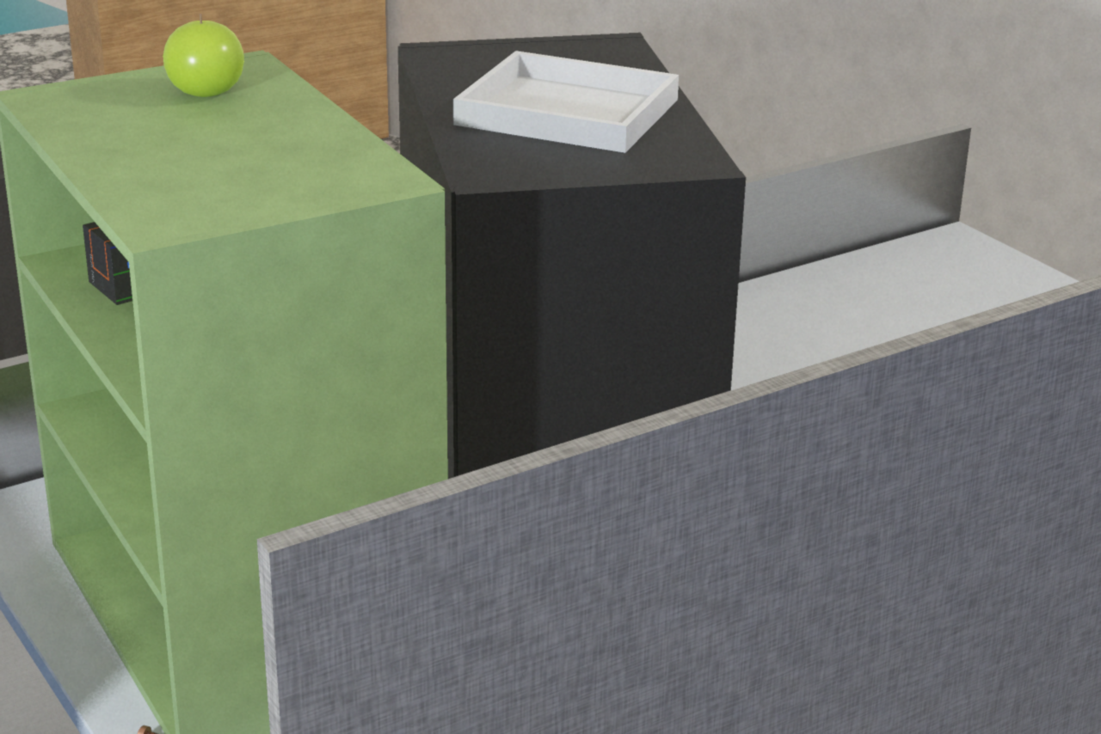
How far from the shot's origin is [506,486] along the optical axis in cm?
141.1

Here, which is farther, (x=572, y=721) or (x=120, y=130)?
(x=120, y=130)

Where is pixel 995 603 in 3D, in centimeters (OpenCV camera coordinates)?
(43.2, 23.0, 182.9)

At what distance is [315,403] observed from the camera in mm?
1799

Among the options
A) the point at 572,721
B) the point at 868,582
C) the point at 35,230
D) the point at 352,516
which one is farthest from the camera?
the point at 35,230

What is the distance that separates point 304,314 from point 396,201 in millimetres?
136

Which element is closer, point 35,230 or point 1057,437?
point 1057,437

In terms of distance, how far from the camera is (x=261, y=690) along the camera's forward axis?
6.287ft

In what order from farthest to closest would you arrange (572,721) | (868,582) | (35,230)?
(35,230), (868,582), (572,721)

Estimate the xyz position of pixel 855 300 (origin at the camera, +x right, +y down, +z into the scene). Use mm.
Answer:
(465, -102, 2875)

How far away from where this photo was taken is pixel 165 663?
2.032 meters

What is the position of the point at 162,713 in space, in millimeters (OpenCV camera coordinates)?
(-403, 361, 1957)

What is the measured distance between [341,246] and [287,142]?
188 mm

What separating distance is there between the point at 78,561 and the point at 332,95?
10.804ft

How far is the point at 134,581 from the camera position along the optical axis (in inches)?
85.25

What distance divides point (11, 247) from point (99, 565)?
1508mm

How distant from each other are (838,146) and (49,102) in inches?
108.17

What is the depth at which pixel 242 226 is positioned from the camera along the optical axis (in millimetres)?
1691

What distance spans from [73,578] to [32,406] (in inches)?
10.59

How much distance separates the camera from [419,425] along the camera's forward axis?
1.873m

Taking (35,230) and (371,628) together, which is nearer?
(371,628)

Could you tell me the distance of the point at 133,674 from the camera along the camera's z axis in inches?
79.46

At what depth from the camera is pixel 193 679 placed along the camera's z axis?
1867 millimetres
